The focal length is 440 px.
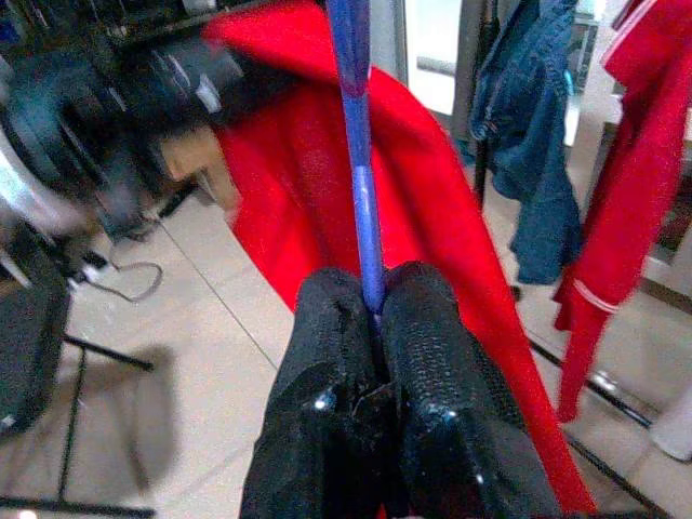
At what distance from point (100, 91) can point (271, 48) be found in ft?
0.189

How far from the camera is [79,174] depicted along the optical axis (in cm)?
15.0

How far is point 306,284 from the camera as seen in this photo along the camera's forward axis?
85 millimetres

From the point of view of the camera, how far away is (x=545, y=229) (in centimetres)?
62.4

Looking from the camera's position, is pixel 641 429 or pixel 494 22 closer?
pixel 494 22

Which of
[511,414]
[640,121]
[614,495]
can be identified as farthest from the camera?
[614,495]

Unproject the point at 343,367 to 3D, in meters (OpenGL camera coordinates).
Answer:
(0.000, -0.016, -0.062)

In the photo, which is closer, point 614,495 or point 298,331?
point 298,331

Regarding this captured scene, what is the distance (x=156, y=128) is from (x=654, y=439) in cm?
104.6

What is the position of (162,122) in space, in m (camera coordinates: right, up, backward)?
(-0.063, 0.045, -0.150)

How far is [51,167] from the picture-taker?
146mm

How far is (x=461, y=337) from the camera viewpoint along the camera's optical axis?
0.068 meters

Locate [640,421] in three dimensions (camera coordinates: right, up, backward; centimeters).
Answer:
(60.9, -34.4, -90.2)

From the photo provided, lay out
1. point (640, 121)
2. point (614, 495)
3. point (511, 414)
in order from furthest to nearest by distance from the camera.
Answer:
point (614, 495) > point (640, 121) > point (511, 414)

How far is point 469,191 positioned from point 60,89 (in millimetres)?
136

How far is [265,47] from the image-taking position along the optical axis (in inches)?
5.60

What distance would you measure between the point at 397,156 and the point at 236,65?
0.203 feet

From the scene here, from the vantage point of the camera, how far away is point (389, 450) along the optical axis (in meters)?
0.062

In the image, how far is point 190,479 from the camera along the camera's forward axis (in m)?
1.006

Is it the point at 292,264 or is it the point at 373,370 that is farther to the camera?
the point at 292,264

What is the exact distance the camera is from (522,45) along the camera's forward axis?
1.916ft

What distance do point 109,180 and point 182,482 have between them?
3.450ft

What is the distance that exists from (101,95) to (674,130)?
1.756 ft
